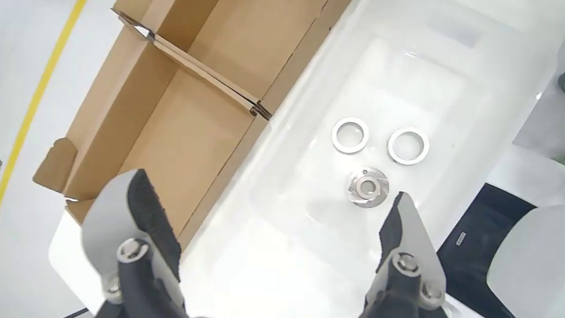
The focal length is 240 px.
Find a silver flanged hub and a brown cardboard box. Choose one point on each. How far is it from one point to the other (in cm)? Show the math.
Silver flanged hub: at (368, 187), depth ≈ 31.9 cm
Brown cardboard box: at (181, 103), depth ≈ 42.1 cm
Offset across the image ≈ 32.1 cm
Depth offset = 42.1 - 31.9 = 10.2 cm
Total distance = √(offset across the image² + depth offset²) = √(32.1² + 10.2²) = 33.7 cm
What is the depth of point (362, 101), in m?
0.341
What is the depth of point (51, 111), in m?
1.577
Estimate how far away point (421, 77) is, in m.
0.320
